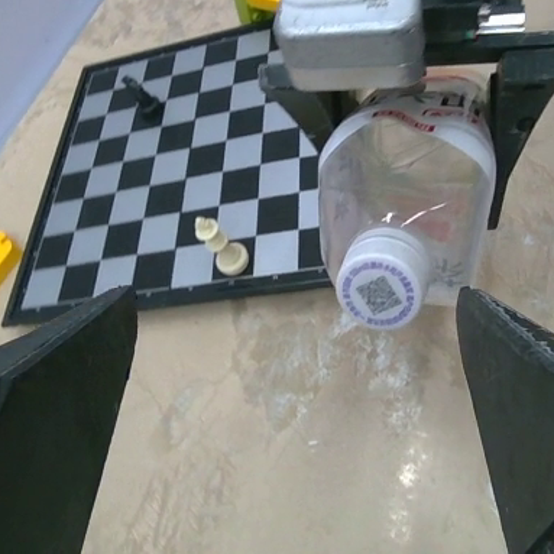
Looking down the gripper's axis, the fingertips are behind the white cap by 2.4 cm.
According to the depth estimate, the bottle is 22.1 cm from the camera.
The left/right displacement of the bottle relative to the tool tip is 4.1 cm right.
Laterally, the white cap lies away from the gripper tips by 2.7 cm right.
